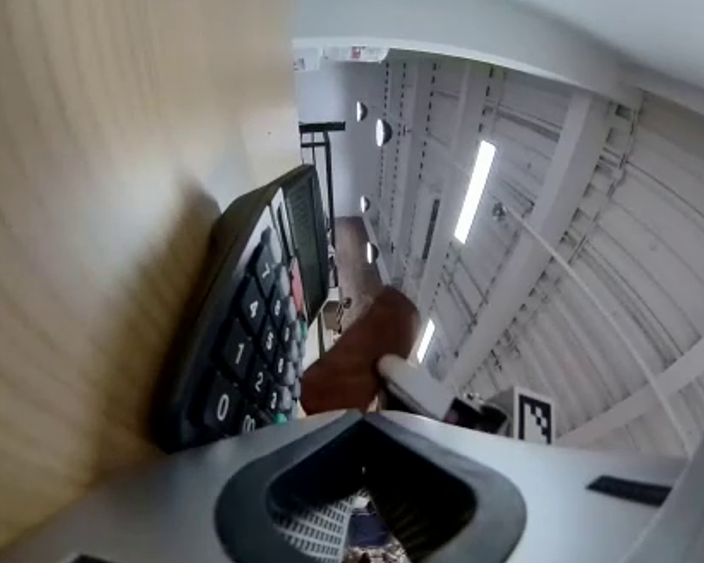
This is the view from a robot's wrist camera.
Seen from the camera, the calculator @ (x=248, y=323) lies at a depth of 0.11m.
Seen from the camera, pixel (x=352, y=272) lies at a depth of 5.02m.
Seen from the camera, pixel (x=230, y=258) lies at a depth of 0.10m.
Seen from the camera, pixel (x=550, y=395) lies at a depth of 2.27m.
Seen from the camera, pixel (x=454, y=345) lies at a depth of 4.42m.
